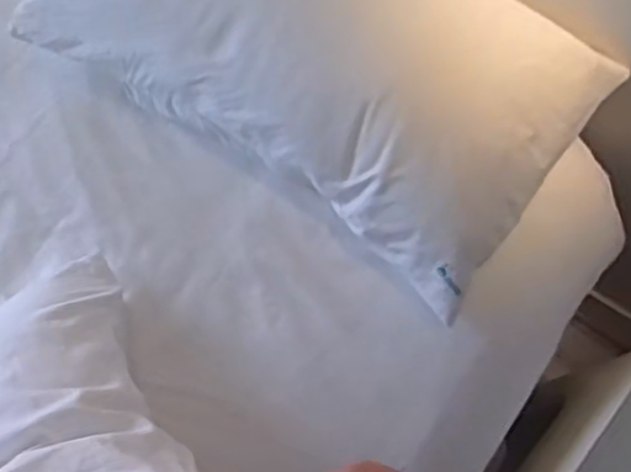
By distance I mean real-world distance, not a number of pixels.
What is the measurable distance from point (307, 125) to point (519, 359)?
407mm

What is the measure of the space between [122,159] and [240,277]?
0.248m

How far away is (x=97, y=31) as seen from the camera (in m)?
0.963

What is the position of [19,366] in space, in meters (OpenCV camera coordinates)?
(-0.302, 0.133, 0.670)

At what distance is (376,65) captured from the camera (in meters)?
0.876

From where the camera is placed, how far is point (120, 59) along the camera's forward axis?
38.27 inches

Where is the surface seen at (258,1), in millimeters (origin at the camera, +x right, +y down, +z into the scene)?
(-78, -298, 891)

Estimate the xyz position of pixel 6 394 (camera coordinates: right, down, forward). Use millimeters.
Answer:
(-301, 155, 639)

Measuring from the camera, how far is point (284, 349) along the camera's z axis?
0.923 meters

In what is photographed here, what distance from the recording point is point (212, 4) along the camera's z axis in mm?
915

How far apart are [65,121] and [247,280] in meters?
0.361

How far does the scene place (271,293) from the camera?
94.8 centimetres

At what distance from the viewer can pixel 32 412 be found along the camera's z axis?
0.621 meters

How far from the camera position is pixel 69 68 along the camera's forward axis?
1010mm

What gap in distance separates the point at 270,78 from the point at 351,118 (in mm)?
115

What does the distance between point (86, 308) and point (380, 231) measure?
0.386 m

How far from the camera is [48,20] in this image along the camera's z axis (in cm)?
97.8
